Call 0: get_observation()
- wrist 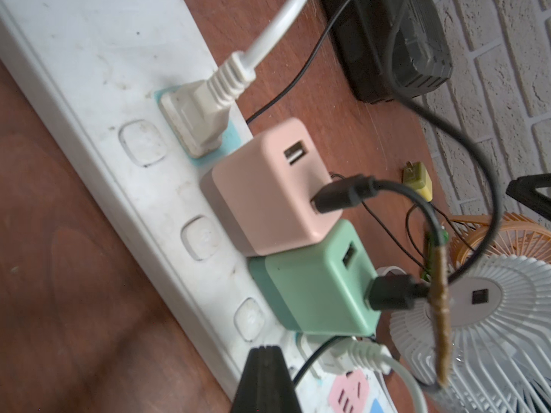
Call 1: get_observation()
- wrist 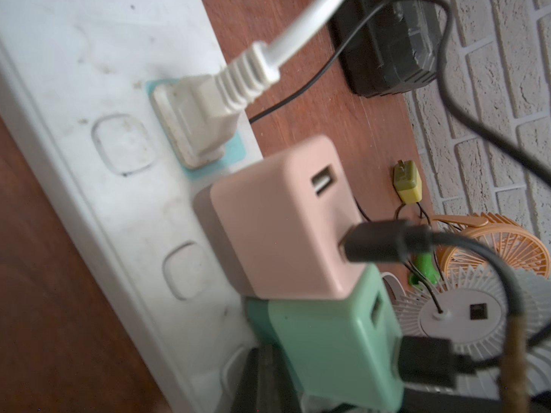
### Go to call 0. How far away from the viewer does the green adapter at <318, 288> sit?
roughly 93 millimetres

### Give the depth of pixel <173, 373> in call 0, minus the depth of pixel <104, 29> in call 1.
35 millimetres

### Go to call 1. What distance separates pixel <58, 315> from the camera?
roughly 74 millimetres

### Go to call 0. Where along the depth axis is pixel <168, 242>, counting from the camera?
roughly 98 millimetres

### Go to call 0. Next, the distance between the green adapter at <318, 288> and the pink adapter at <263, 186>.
roughly 40 millimetres

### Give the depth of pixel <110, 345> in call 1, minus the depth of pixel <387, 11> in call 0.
-188 millimetres

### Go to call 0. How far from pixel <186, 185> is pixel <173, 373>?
roughly 78 millimetres

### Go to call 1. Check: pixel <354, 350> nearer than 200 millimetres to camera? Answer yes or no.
yes

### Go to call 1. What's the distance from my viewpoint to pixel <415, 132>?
roughly 598 millimetres

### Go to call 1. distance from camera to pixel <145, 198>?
roughly 78 millimetres

